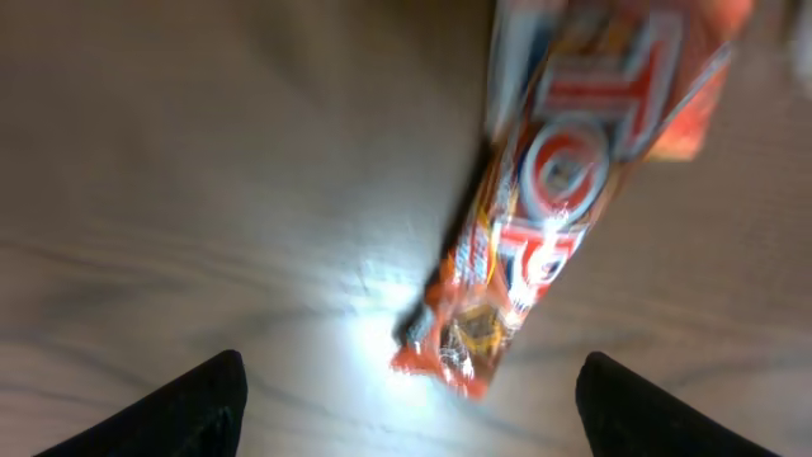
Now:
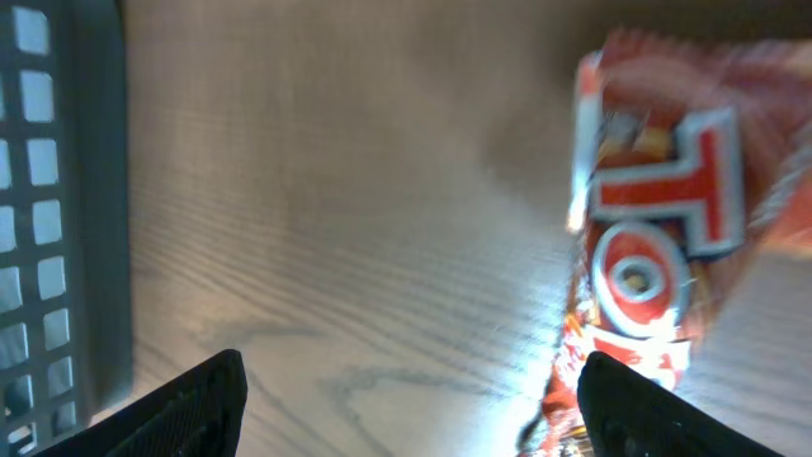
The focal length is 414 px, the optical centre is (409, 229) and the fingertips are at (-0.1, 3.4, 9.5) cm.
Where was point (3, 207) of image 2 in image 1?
out of view
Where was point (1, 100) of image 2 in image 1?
out of view
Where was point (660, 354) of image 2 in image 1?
[562, 238]
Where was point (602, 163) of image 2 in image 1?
[554, 61]
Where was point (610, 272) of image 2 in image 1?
[541, 164]
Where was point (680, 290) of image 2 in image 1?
[597, 179]
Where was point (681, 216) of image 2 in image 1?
[617, 112]
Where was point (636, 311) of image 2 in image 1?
[553, 200]
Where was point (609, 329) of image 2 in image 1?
[524, 217]
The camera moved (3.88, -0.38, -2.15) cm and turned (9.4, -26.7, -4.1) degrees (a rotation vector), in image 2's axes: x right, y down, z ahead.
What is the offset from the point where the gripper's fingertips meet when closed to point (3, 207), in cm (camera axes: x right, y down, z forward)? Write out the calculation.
In image 1: out of view, so can't triangulate
Depth ~ 22.3 cm
Right of the camera ~ -22.2 cm
Down from the camera ~ -1.2 cm
Offset = (right, down, depth) - fingertips = (-22.2, -1.2, 22.3) - (-0.1, 3.4, 9.5) = (-22.1, -4.6, 12.8) cm
Between the fingers? no
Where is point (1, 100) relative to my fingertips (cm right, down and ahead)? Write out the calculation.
In image 1: out of view, so can't triangulate
Depth ~ 21.2 cm
Right of the camera ~ -21.1 cm
Down from the camera ~ -6.6 cm
Offset = (right, down, depth) - fingertips = (-21.1, -6.6, 21.2) - (-0.1, 3.4, 9.5) = (-21.0, -10.0, 11.7) cm
Between the fingers? no
